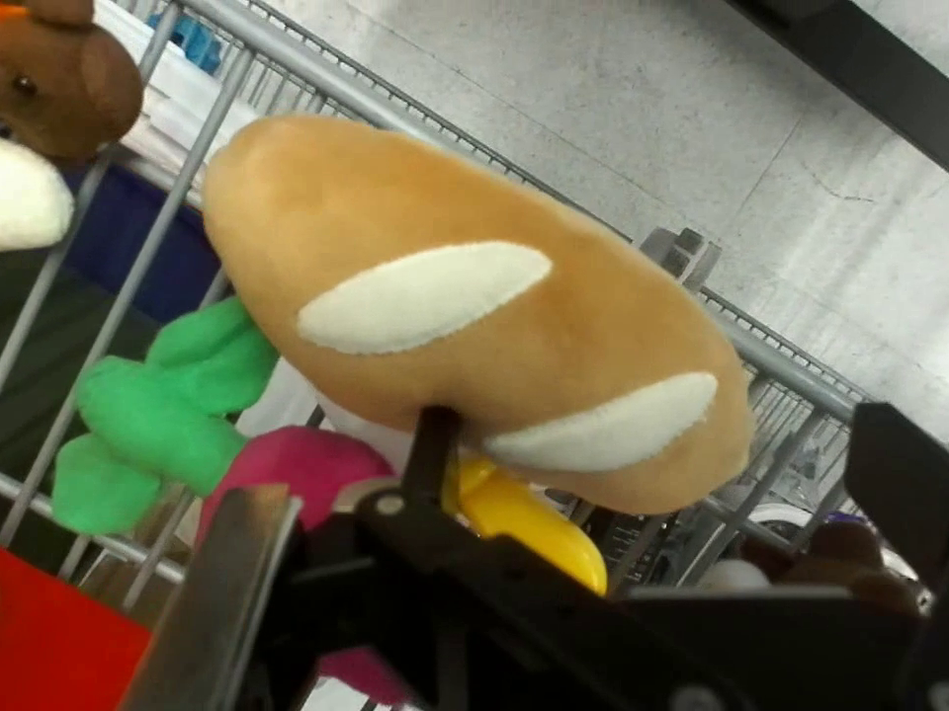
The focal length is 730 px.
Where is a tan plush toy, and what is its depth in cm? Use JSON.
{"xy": [442, 292], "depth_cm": 14.1}
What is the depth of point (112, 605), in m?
0.215
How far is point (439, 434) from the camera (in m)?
0.139
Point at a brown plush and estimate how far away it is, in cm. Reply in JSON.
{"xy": [841, 561], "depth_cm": 18.9}
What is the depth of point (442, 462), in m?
0.130
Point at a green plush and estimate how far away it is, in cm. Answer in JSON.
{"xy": [156, 403], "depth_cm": 18.3}
